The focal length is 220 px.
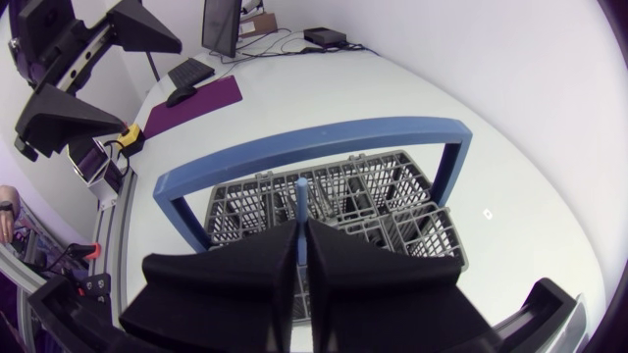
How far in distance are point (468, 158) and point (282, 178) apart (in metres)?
0.386

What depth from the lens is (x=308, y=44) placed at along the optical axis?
3.163 ft

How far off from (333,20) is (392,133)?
1164mm

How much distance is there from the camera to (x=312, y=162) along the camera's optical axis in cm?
40.8

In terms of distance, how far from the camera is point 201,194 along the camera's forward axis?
37.9 cm

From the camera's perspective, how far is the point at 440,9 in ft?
1.423

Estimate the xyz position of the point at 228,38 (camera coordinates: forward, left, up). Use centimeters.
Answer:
(74.7, 30.5, 50.3)

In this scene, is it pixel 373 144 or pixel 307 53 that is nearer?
pixel 373 144

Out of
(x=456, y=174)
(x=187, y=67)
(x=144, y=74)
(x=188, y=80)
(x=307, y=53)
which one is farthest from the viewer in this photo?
(x=144, y=74)

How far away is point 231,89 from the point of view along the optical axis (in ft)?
2.233

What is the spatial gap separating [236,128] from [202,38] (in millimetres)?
1052

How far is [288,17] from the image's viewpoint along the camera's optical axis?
153.0 centimetres

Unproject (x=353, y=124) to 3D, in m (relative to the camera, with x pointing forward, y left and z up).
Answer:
(0.112, -0.025, 0.021)

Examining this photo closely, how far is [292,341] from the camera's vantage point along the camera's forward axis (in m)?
0.201

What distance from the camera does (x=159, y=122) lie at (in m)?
0.609

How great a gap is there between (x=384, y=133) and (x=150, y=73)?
2952 millimetres

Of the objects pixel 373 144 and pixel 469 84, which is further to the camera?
pixel 469 84

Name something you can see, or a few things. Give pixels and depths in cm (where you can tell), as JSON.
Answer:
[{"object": "basket", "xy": [393, 191]}, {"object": "slim light-blue utensil handle", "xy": [301, 196], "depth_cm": 9.9}]
